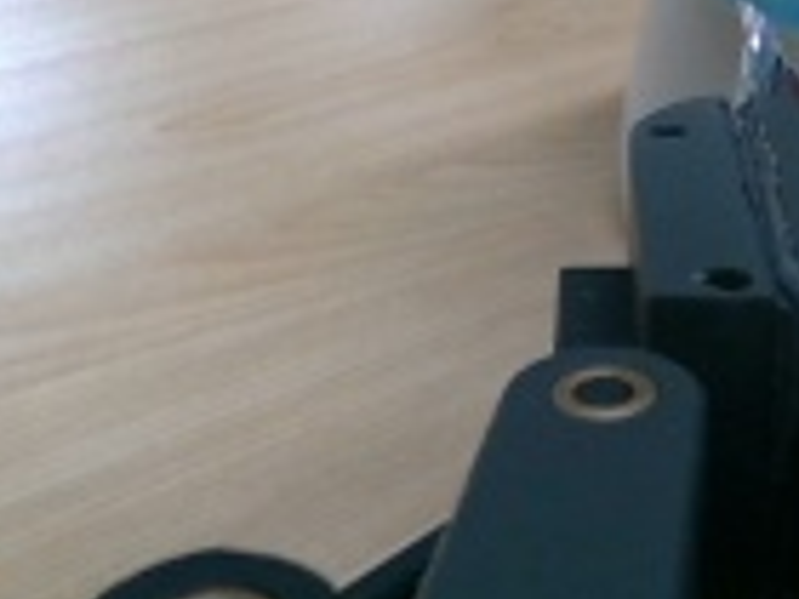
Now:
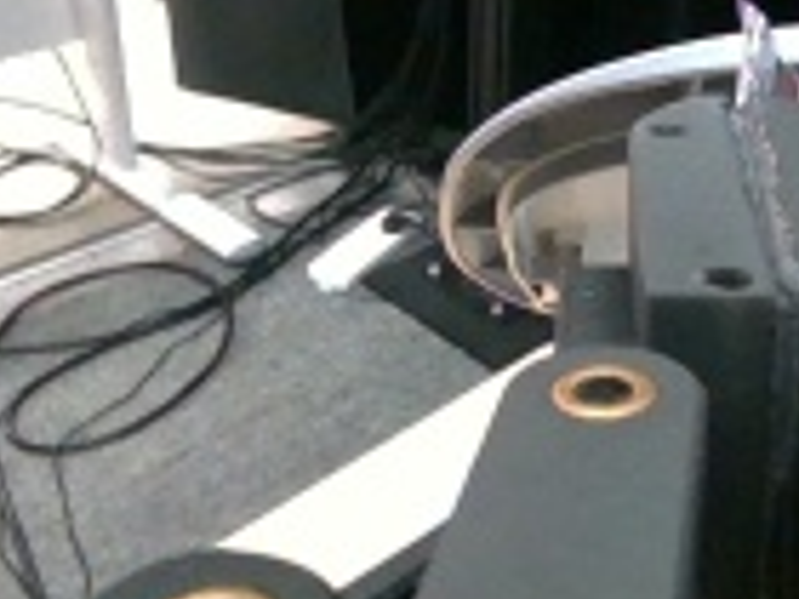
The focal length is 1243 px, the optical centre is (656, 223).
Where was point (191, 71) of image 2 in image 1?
out of view
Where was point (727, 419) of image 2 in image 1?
on the gripper
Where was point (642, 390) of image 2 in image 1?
on the gripper
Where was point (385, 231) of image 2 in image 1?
out of view
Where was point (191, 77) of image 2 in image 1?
out of view
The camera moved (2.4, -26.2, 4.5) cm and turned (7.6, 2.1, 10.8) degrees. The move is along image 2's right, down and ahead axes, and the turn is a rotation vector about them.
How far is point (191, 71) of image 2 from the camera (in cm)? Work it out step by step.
Same point in image 1: out of view, so can't triangulate
Depth ≈ 220.1 cm
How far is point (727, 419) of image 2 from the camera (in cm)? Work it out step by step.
Same point in image 1: it moves with the camera, so can't triangulate
Depth ≈ 9.0 cm
